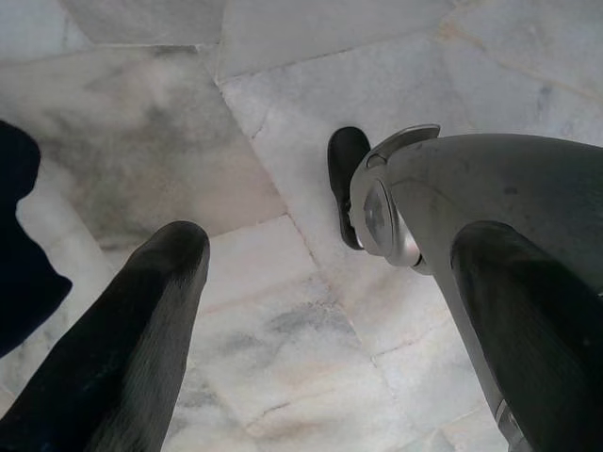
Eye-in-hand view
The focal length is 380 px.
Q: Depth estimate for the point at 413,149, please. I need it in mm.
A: 220
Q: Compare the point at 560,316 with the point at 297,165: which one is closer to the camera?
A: point at 560,316
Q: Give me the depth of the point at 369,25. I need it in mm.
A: 530
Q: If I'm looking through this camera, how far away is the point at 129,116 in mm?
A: 549
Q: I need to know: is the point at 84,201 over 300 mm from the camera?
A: yes
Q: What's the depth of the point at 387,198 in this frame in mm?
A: 258
